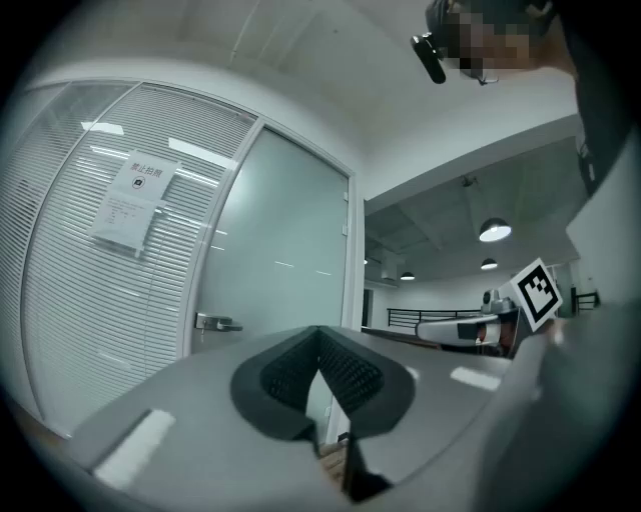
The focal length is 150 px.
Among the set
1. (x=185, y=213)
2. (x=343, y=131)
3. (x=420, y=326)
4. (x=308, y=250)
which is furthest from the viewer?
(x=343, y=131)

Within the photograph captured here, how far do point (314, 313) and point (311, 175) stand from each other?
0.884 metres

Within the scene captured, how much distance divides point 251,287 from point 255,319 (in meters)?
0.151

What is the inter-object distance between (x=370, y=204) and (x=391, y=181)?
0.854 ft

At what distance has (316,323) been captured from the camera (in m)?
0.792

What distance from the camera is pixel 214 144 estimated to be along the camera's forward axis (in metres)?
0.614

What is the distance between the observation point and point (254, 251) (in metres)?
0.690

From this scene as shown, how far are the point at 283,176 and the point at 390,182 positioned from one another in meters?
0.826

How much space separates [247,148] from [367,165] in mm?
1119

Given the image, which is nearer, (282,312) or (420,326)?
(420,326)

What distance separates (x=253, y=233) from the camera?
702mm

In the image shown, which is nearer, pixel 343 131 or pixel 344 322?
pixel 344 322

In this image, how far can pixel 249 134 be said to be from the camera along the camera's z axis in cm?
73.9

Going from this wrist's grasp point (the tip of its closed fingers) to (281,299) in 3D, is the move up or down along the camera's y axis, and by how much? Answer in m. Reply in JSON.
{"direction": "down", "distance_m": 0.178}

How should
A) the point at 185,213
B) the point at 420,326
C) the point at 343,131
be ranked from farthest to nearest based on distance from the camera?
the point at 343,131 → the point at 185,213 → the point at 420,326

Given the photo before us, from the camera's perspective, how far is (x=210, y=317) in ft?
1.737

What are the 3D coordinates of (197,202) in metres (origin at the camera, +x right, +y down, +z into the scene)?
(-0.547, -0.228, 0.552)

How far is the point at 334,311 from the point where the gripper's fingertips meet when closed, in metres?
0.815

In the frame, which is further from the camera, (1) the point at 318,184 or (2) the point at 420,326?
(1) the point at 318,184

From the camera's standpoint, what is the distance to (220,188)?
62.1cm

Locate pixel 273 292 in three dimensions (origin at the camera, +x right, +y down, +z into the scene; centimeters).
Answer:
(-22.2, 19.2, 70.4)

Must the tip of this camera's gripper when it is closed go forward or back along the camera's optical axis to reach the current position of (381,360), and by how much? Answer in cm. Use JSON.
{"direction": "back", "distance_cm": 5.5}

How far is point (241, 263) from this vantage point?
64.9cm

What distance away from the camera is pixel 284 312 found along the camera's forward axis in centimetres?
71.4

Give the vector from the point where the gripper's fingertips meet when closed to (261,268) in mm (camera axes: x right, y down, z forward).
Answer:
(-284, 21, 585)

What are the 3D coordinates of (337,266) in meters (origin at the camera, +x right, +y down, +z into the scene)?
(0.109, 0.085, 0.937)

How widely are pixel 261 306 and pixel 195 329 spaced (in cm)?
31.0
